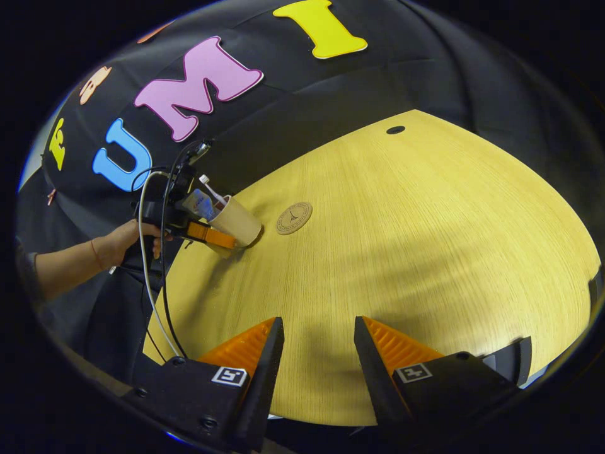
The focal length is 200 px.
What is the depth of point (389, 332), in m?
0.115
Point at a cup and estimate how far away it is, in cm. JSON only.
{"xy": [237, 221], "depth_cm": 37.9}
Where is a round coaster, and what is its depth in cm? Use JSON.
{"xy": [293, 218], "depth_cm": 39.9}
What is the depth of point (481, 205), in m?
0.183
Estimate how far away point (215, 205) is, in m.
0.378
